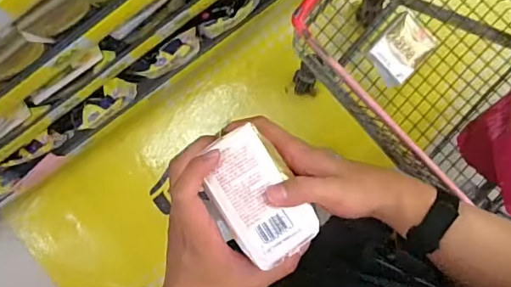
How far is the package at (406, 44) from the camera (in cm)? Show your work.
Opposite edges: (380, 76), (426, 29)
Physical span ≈ 12.7 cm
Apparent span = sqrt((426 - 380)^2 + (76 - 29)^2) = 66 px
Focal length ≈ 490 px
Depth = focal length * physical span / apparent span = 490 * 12.7 / 66 = 94.3 cm
